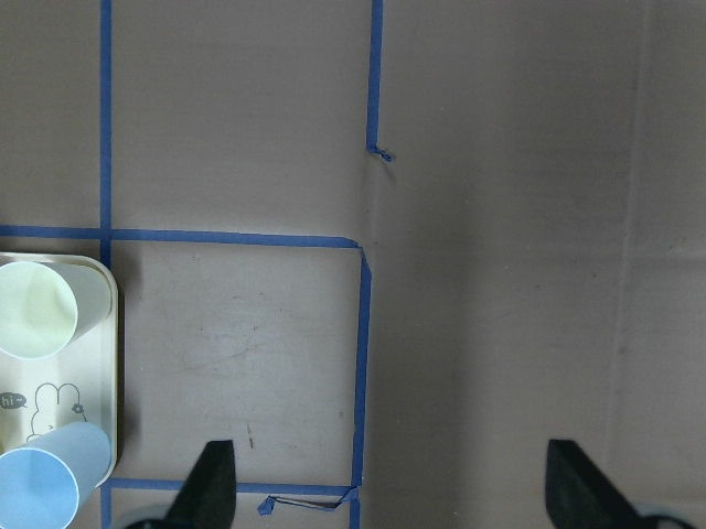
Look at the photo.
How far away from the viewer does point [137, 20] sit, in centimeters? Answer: The z-distance from the camera to point [137, 20] is 45.2 centimeters.
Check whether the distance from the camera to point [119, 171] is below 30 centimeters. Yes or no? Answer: no
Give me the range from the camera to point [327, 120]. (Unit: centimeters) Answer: The distance from the camera to point [327, 120] is 46.1 centimeters.
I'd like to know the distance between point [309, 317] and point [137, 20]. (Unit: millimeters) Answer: The straight-line distance between point [309, 317] and point [137, 20] is 307 millimeters.
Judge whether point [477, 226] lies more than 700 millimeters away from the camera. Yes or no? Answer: no
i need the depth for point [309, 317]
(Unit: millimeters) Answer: Point [309, 317] lies at roughly 477 millimeters from the camera.
